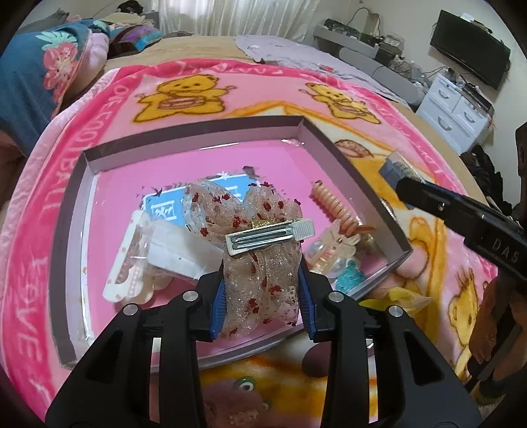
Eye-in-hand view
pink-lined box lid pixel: column 194, row 132
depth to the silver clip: 101 millimetres
